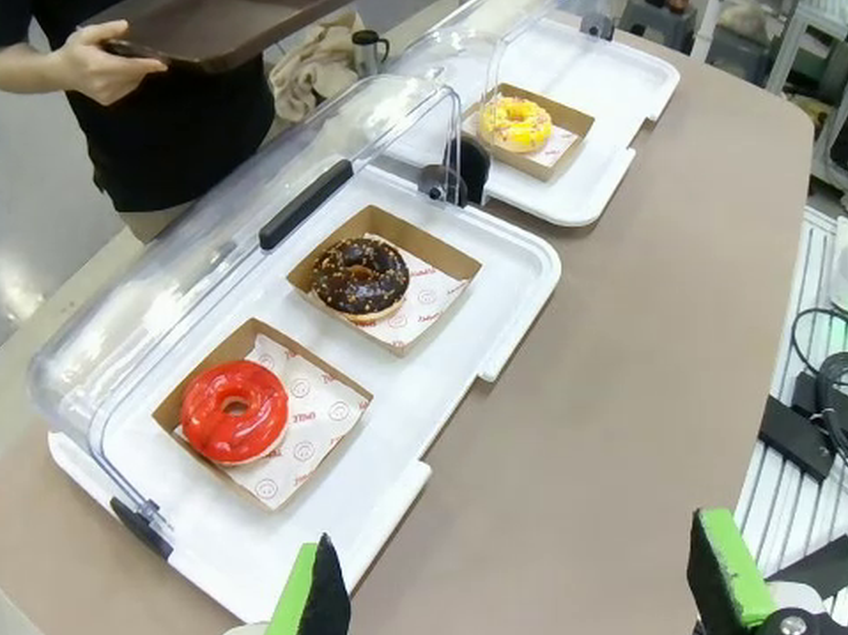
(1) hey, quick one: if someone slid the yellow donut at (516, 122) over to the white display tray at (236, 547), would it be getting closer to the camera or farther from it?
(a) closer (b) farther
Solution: a
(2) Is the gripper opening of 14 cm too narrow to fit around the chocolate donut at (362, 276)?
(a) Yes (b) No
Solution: b
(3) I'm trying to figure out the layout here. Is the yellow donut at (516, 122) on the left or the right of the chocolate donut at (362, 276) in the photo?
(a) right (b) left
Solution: a
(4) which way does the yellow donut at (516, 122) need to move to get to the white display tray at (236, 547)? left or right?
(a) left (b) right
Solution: a
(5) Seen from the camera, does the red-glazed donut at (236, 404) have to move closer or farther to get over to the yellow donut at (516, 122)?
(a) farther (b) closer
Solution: a
